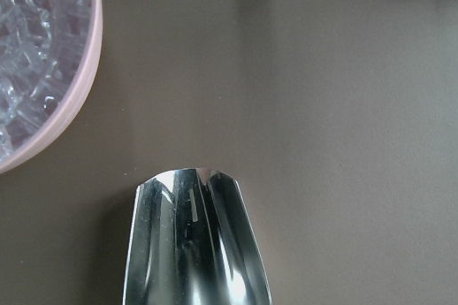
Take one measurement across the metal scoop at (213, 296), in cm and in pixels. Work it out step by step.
Real span ~ 9.8 cm
Endpoints: (123, 296), (270, 296)
Apparent span = 270 - 123 = 147 px
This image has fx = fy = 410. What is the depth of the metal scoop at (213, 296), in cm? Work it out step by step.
Distance from the camera = focal length * real span / apparent span = 410 * 9.8 / 147 = 27.3 cm
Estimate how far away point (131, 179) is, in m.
0.305
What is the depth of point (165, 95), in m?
0.304
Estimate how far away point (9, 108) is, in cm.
23.7
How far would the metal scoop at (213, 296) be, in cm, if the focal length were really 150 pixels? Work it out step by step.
Distance from the camera = focal length * real span / apparent span = 150 * 9.8 / 147 = 10.0 cm
